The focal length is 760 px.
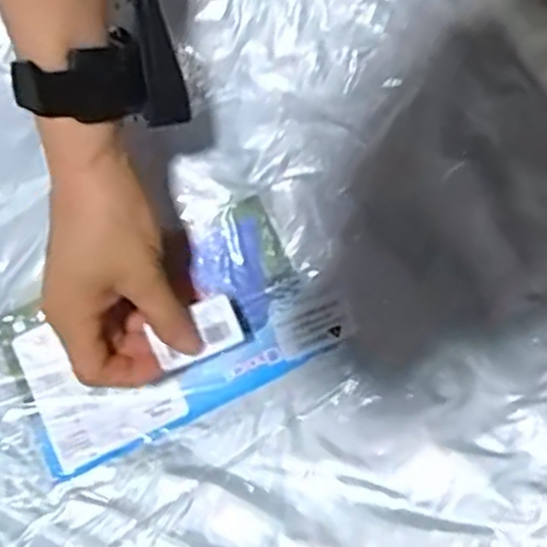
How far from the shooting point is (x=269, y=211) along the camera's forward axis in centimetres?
48.4

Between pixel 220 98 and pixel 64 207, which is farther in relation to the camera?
pixel 220 98

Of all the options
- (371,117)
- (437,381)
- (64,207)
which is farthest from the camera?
(371,117)

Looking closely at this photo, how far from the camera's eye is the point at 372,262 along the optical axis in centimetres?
47.0

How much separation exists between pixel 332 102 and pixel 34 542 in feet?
1.040

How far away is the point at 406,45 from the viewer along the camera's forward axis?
48.5 cm

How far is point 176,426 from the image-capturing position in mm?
453

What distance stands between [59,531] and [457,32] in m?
0.382

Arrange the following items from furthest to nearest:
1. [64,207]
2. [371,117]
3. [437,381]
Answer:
[371,117] > [437,381] > [64,207]

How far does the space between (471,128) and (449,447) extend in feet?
0.639

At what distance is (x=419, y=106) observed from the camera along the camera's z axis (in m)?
0.479

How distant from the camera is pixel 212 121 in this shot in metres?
0.494

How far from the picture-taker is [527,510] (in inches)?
16.38

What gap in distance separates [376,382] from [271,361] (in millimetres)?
66

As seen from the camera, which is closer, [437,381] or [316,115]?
[437,381]

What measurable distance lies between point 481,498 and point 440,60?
0.871ft

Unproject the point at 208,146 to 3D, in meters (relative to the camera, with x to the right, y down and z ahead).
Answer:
(-0.042, -0.082, 0.490)

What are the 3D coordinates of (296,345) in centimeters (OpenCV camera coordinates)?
(1.4, 4.4, 46.7)

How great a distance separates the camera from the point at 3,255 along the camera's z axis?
48.1 cm

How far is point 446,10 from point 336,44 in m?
0.073

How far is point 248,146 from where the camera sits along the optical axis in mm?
492

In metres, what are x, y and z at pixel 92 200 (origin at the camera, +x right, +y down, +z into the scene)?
(-0.089, -0.036, 0.375)
